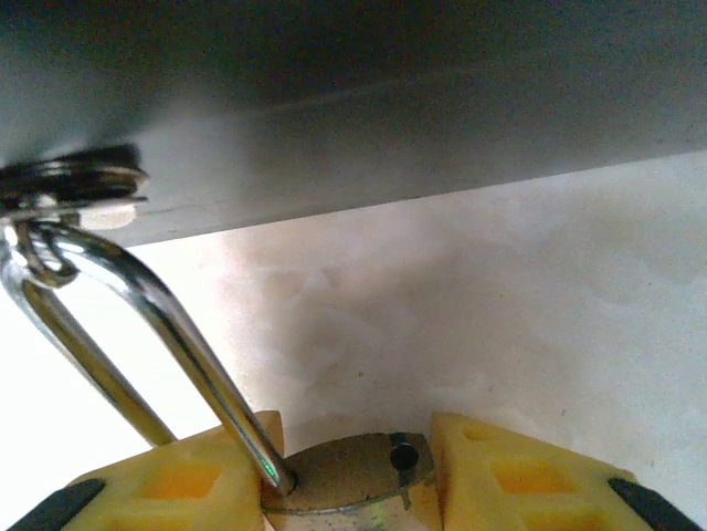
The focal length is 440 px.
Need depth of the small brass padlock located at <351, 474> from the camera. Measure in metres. Roughly 0.079 m from the viewpoint.
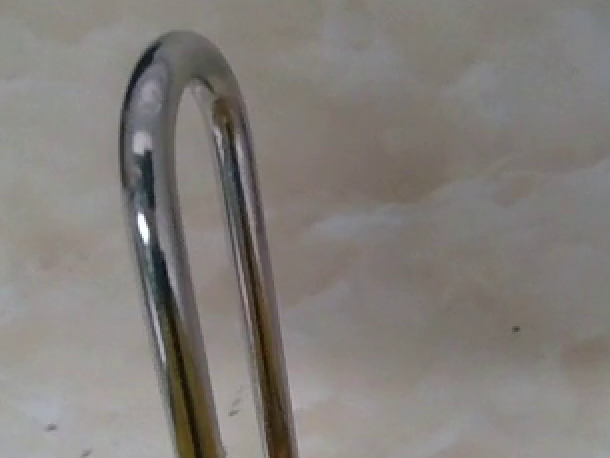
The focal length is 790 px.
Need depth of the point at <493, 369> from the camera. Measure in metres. Roughly 0.151 m from the viewpoint.
